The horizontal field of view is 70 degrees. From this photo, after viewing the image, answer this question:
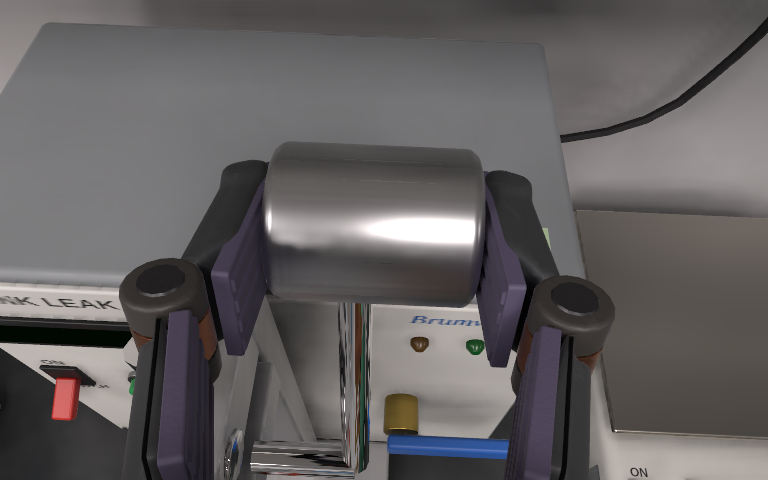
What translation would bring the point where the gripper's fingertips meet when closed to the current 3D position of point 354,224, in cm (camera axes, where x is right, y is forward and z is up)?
(-0.4, -1.6, 0.2)

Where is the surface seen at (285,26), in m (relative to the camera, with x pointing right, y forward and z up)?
(-0.085, 0.473, 0.183)

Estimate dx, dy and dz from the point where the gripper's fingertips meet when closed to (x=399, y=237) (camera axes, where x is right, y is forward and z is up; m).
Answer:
(0.006, -0.016, -0.001)

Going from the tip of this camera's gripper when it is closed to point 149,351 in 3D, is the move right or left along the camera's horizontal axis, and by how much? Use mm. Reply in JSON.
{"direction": "left", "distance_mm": 39}

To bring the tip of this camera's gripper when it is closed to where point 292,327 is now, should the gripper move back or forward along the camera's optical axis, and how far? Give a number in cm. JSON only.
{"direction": "forward", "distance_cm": 15.4}

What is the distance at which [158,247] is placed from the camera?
0.27 metres

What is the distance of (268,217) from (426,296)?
0.133 feet

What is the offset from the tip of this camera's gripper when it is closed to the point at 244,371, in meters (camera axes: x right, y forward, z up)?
(-0.054, 0.086, -0.054)

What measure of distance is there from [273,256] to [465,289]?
44mm

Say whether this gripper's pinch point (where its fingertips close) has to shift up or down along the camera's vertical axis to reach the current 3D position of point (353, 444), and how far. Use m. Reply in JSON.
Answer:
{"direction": "down", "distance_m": 0.073}

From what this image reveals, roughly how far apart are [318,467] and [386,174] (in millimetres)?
127

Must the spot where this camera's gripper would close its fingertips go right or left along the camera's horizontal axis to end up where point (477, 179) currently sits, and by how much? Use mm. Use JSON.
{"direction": "right", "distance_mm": 23}

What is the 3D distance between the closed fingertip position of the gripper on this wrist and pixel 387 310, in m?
0.14

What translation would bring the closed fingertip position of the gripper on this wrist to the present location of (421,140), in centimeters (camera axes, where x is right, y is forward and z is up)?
(2.4, 18.0, 5.6)

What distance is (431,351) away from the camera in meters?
0.31

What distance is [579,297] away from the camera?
0.10m

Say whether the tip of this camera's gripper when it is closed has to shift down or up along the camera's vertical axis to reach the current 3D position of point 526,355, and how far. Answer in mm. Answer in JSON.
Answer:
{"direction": "down", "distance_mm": 24}

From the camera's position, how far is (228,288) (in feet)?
0.35

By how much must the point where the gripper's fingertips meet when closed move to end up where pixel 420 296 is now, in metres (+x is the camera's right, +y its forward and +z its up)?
(0.011, -0.007, -0.015)

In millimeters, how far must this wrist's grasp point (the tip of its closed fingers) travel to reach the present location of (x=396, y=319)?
147
